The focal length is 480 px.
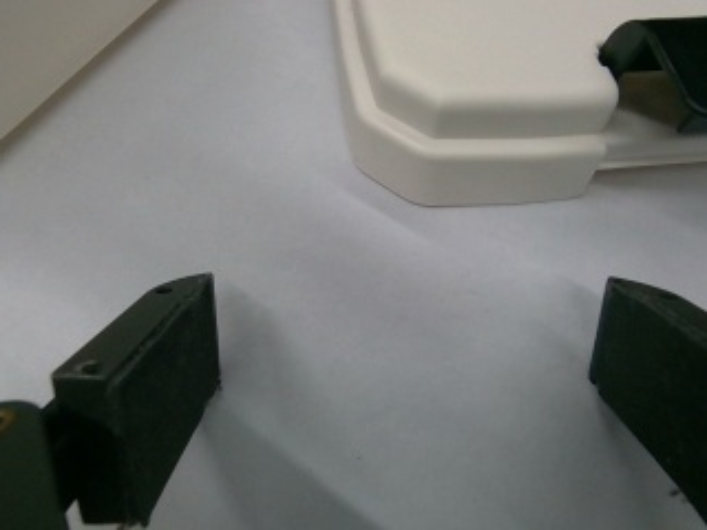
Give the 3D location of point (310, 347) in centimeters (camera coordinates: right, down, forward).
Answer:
(-1.0, 1.9, 10.9)

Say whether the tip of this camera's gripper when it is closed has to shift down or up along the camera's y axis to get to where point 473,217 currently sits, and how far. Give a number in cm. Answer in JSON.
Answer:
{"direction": "up", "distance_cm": 1.9}

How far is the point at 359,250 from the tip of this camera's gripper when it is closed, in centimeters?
1.5

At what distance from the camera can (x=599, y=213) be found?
0.412 ft

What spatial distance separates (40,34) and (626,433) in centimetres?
17.4

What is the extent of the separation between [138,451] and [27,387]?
0.195ft

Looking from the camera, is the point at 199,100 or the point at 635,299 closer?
the point at 635,299

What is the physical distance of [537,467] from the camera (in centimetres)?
9.7

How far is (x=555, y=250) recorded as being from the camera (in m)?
0.120

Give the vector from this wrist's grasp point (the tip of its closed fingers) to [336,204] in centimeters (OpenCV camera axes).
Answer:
(-1.4, -2.2, 1.5)

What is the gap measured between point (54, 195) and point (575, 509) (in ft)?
0.474

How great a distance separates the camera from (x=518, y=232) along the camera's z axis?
0.123 metres

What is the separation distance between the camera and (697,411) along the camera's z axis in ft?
0.216

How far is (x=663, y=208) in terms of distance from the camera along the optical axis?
127 millimetres

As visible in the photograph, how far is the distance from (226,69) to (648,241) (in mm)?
131

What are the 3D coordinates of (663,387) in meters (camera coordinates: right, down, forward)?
(0.047, 0.019, 0.072)

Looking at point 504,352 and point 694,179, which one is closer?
point 504,352

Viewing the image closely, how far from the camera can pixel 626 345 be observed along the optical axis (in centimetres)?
8.0

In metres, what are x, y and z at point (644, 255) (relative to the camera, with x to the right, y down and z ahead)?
(0.073, -0.003, 0.120)

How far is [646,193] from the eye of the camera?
12.9 cm

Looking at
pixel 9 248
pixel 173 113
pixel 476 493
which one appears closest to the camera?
pixel 476 493

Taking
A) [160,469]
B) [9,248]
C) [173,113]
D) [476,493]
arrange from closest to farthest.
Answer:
[160,469], [476,493], [9,248], [173,113]

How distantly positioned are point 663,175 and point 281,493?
0.419ft

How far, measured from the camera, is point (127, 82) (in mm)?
147

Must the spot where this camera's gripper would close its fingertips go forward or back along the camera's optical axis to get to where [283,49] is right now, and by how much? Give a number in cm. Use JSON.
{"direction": "forward", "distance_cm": 4.2}

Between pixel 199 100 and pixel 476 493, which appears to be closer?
pixel 476 493

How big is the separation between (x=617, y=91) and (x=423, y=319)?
67 millimetres
